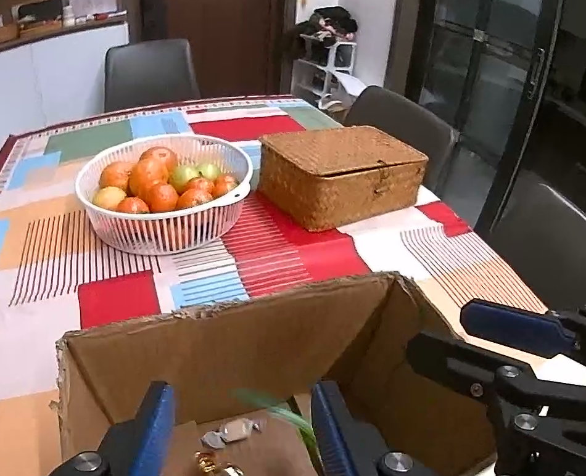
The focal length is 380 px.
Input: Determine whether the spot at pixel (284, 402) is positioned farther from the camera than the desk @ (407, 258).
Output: No.
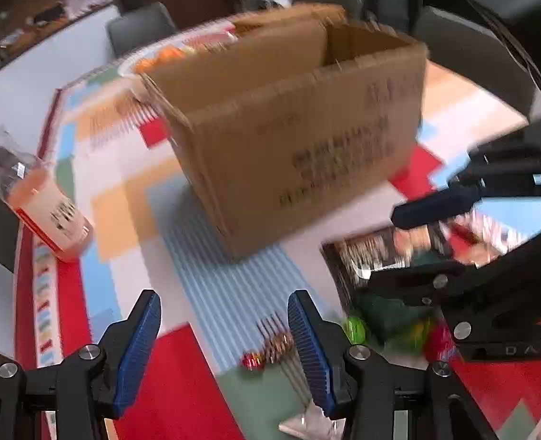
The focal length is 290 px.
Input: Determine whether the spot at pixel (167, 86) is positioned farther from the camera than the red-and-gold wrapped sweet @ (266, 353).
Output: Yes.
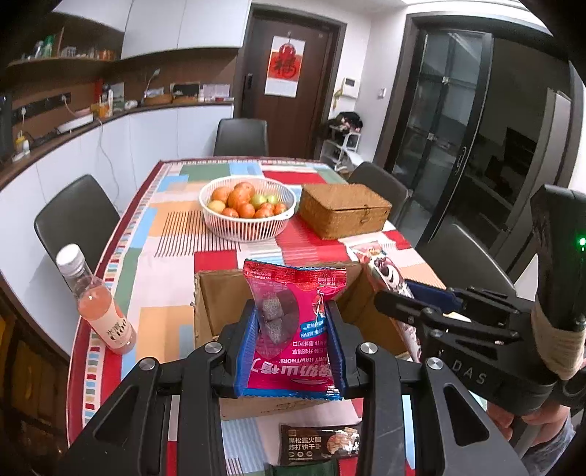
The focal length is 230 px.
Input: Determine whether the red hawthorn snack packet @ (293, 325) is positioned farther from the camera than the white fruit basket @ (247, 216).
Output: No.
